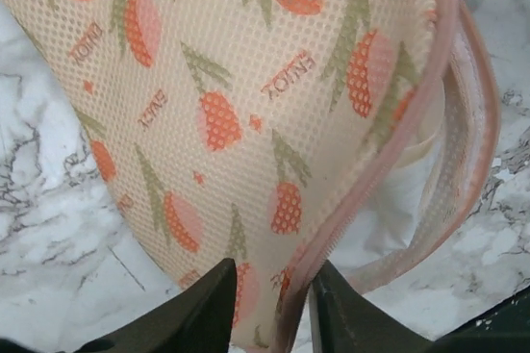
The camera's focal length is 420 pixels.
How much lateral travel brings the tool tip in line with the bag @ (253, 86)? About 7 millimeters to the left.
Checking: how far is the bag @ (253, 86) from my camera right now? It's 153 millimeters away.
